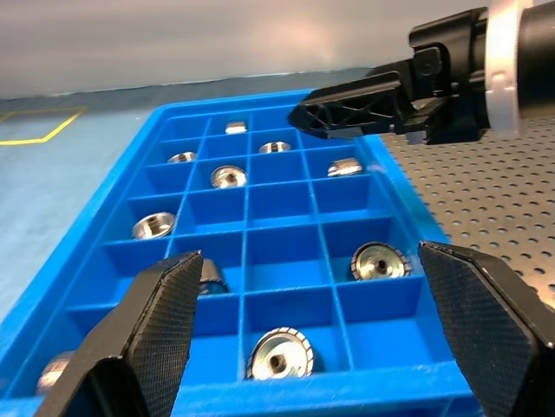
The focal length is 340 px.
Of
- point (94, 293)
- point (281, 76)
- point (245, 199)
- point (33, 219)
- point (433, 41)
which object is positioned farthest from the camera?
point (281, 76)

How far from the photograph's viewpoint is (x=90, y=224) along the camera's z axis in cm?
23.1

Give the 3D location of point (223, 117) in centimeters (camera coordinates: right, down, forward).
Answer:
(-6.4, -11.0, 40.7)

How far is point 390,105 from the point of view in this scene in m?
0.177

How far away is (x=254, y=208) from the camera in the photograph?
0.975 ft

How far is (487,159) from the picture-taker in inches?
15.46

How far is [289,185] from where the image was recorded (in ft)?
0.945

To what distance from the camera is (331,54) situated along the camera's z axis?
64.2 cm

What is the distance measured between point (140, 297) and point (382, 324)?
173mm

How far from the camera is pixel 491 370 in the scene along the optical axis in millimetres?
71

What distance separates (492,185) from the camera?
348 mm

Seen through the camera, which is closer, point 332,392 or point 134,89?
point 332,392

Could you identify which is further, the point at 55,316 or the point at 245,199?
the point at 245,199

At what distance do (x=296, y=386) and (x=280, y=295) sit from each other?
0.212 feet

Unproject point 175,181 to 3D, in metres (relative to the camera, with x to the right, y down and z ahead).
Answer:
(-0.099, -0.028, 0.334)

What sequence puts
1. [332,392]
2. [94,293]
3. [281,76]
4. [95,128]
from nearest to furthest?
[332,392] < [94,293] < [95,128] < [281,76]

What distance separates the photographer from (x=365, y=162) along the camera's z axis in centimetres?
30.3

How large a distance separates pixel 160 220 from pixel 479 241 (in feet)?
0.855

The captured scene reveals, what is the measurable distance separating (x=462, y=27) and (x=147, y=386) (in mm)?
186

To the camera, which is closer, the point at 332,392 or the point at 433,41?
the point at 332,392

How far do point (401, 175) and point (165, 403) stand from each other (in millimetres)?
231

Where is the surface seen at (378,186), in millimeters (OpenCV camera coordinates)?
(79, -19, 269)

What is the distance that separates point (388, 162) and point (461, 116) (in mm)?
106
